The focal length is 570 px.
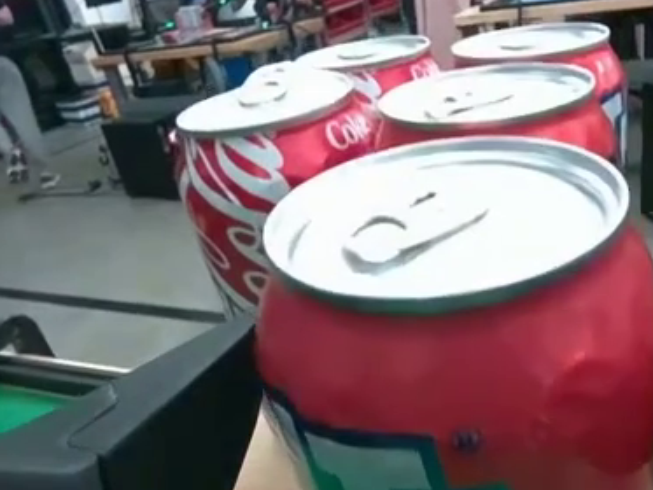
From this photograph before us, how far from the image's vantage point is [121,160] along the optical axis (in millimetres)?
3530

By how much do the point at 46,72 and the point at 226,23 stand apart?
8.936 feet

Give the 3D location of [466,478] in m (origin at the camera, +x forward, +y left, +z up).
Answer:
(0.073, -0.018, -0.031)

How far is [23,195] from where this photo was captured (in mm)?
4144

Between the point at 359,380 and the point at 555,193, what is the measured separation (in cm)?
4.1

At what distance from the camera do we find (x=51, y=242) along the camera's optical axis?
10.683 feet

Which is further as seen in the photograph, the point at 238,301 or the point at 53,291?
the point at 53,291

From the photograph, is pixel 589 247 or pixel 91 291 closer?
pixel 589 247

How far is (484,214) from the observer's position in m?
0.082

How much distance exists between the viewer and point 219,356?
87mm

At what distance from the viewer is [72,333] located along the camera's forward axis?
2.340 m

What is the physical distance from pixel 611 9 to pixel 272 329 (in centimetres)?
256.8

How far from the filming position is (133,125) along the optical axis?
3.367 meters

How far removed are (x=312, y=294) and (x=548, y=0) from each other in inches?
104.98

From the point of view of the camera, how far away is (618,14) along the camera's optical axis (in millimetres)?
2360

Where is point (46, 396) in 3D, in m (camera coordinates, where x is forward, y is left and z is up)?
(0.545, 0.244, -0.134)

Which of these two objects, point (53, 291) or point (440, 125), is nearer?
point (440, 125)

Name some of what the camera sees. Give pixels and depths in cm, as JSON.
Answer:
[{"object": "red can", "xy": [459, 343], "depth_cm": 6.9}]
